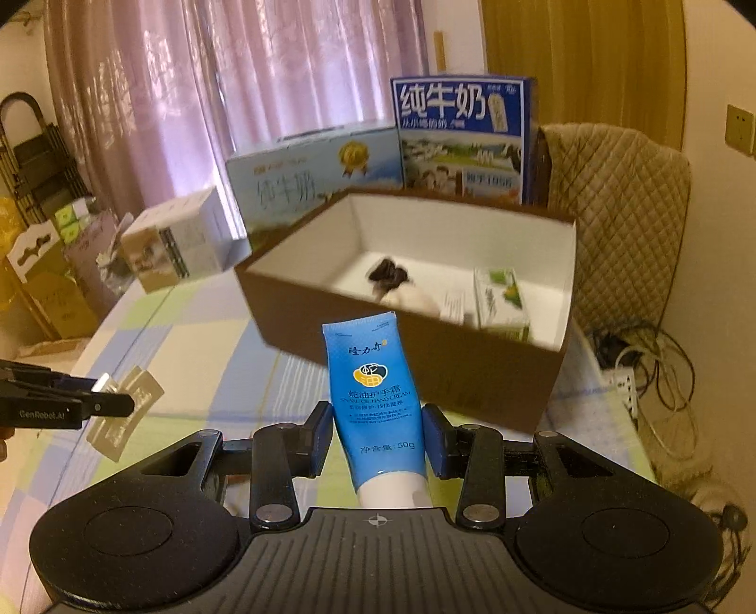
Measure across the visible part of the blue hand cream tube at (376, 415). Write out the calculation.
Physical size ≈ 3.2 cm
Edge pixels: (336, 423), (419, 407)
Apparent size = √((419 − 336)² + (423 − 407)²) = 85 px
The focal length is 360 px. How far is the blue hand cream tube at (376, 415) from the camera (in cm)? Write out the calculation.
Depth = focal length × physical size / apparent size = 360 × 3.2 / 85 = 13.6 cm
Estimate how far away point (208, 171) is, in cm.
137.3
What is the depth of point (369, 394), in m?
0.132
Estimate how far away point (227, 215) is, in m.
0.711
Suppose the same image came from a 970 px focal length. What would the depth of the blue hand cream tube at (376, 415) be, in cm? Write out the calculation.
Depth = focal length × physical size / apparent size = 970 × 3.2 / 85 = 36.5 cm
